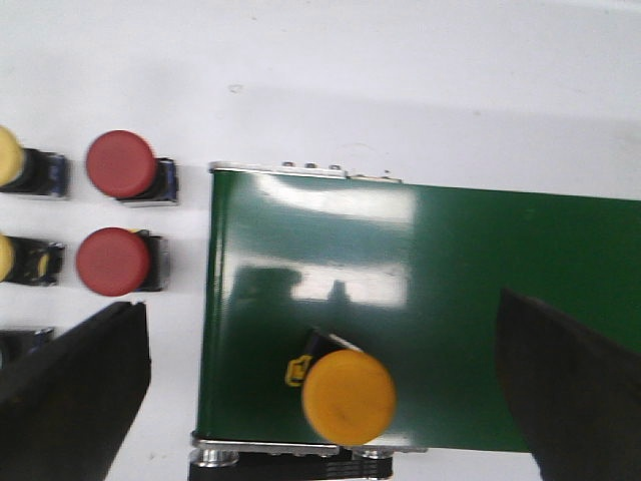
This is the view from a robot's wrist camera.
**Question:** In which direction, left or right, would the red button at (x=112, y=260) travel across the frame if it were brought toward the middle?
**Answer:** right

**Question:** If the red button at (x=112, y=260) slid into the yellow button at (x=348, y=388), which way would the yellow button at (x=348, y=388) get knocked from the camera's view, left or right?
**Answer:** right

